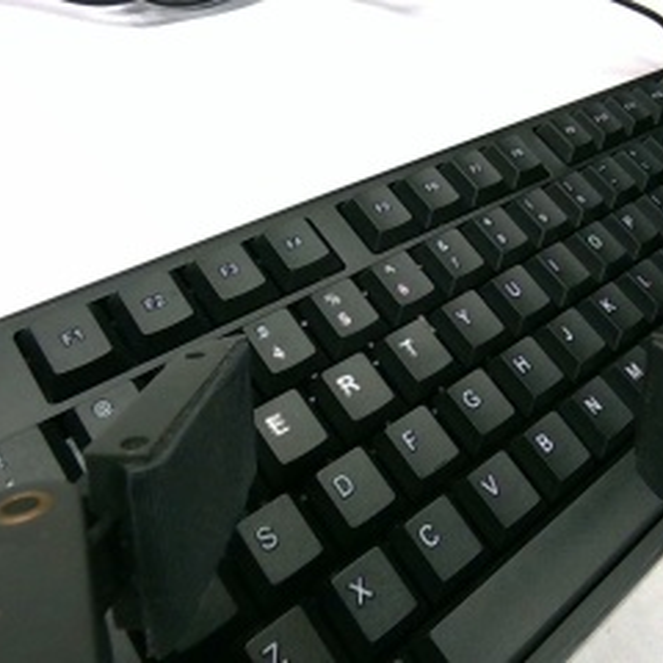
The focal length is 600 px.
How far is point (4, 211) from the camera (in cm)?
16.4
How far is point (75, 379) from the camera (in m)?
0.125
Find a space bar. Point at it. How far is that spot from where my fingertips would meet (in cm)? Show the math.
Where the fingertips would meet: at (451, 371), depth ≈ 11.4 cm
Space bar: at (529, 595), depth ≈ 12.7 cm
Forward = object depth - fingertip depth = 12.7 - 11.4 = 1.3 cm
Right of the fingertips ≈ 1.8 cm
Down from the fingertips ≈ 4.9 cm
Total distance = √(forward² + right² + down²) = √(1.3² + 1.8² + 4.9²) = 5.4 cm
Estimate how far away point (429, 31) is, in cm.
26.4
